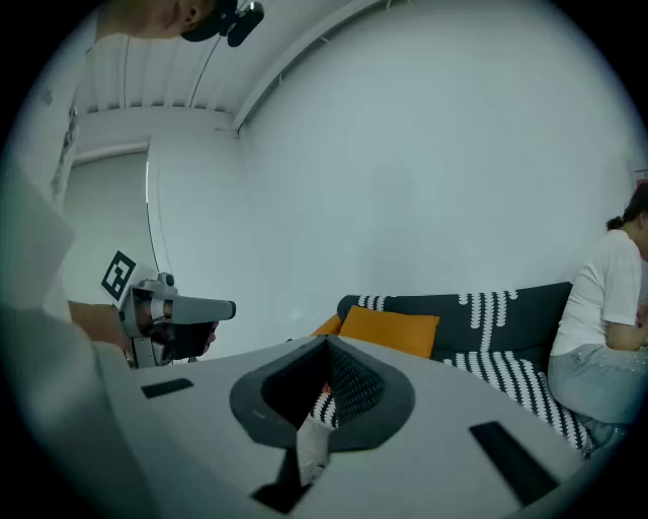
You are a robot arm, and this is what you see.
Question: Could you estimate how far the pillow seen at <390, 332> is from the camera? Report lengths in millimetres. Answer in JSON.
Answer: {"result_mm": 710}

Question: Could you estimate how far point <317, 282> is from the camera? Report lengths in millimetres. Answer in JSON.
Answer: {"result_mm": 1286}

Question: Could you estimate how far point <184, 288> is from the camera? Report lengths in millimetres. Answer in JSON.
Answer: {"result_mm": 1033}

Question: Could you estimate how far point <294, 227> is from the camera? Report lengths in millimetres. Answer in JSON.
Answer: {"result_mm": 1320}

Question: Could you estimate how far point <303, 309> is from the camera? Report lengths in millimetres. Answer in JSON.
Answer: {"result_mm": 1488}

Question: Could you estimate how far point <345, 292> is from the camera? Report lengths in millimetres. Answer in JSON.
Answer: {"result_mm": 1128}

